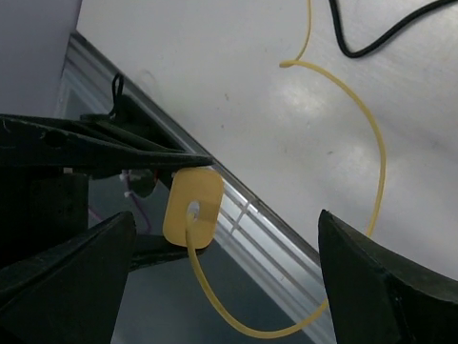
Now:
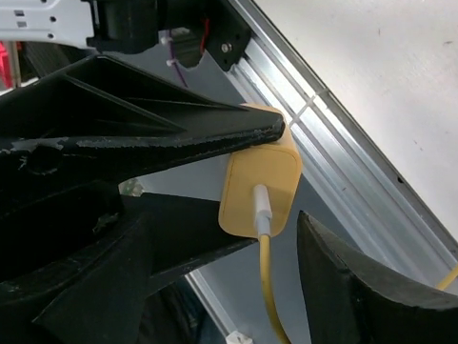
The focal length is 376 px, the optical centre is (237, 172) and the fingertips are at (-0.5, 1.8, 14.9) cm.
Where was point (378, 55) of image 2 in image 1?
[288, 167]
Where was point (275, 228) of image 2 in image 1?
[206, 238]
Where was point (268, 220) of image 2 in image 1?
[200, 230]
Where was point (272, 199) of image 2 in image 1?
[203, 211]
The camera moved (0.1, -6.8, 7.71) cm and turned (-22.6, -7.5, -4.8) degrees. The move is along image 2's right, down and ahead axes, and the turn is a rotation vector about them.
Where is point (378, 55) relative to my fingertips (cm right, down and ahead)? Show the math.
Same point in image 1: (288, 167)
Lens distortion: small
Without the rotation = (288, 167) rotated by (22.6, 7.5, 4.8) degrees = (354, 14)
Shift in y = 14 - 55 = -41 px
Pixels from centre = 14 - 172 = -158 px
Depth = (focal length * move down - pixels from centre * move ahead) / shift = (376 * (-6.8) - (-158) * 7.71) / (-41) = (-2556.8 - (-1218.18)) / (-41) = -1338.62 / (-41) = 32.6 cm
Right of the camera = (x - centre x) * depth / focal length = (378 - 237) * 32.6 / 376 = 12.2 cm
Down from the camera = (y - centre y) * depth / focal length = (55 - 172) * 32.6 / 376 = -10.1 cm
Offset = (right, down, depth) - fingertips = (12.2, -10.1, 32.6) - (-0.5, 1.8, 14.9) = (12.7, -11.9, 17.7) cm
Between the fingers? no
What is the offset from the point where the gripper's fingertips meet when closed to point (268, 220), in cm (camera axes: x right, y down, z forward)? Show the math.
Same point in image 1: (200, 230)
Lens distortion: small
Without the rotation = (200, 230) rotated by (22.6, 7.5, 4.8) degrees = (251, 78)
Shift in y = 78 - 220 = -142 px
Pixels from centre = 78 - 172 = -94 px
Depth = (focal length * move down - pixels from centre * move ahead) / shift = (376 * (-6.8) - (-94) * 7.71) / (-142) = (-2556.8 - (-724.74)) / (-142) = -1832.06 / (-142) = 12.9 cm
Right of the camera = (x - centre x) * depth / focal length = (268 - 237) * 12.9 / 376 = 1.1 cm
Down from the camera = (y - centre y) * depth / focal length = (220 - 172) * 12.9 / 376 = 1.6 cm
Offset = (right, down, depth) - fingertips = (1.1, 1.6, 12.9) - (-0.5, 1.8, 14.9) = (1.6, -0.2, -2.0) cm
Between the fingers? maybe
